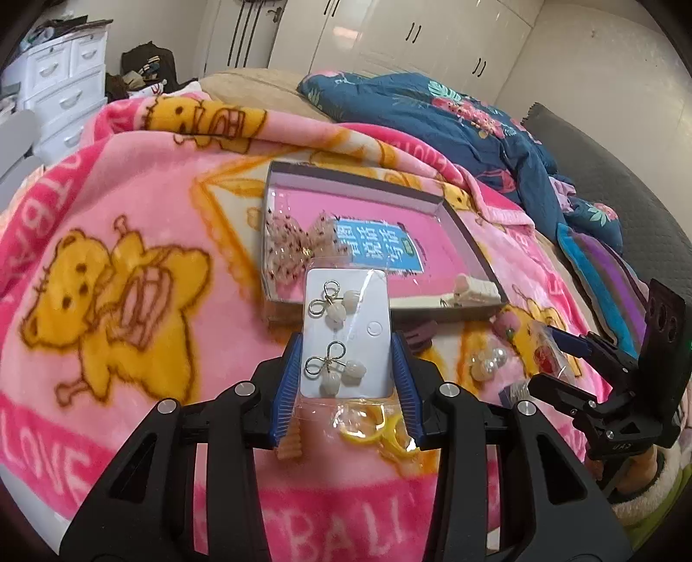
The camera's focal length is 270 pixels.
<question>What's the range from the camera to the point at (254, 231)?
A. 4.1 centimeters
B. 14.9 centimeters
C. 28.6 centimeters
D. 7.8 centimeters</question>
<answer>C.</answer>
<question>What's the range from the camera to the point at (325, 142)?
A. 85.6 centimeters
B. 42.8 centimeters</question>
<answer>B.</answer>
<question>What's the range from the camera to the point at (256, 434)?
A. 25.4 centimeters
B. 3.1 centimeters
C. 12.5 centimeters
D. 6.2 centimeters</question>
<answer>D.</answer>
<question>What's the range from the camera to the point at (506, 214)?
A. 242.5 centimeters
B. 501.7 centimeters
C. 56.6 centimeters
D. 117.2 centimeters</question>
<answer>C.</answer>
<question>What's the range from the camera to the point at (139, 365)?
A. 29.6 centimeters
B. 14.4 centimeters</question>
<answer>B.</answer>
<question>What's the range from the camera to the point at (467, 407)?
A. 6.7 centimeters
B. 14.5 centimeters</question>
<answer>A.</answer>
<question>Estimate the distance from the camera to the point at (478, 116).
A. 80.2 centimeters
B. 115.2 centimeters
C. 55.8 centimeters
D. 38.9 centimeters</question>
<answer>C.</answer>
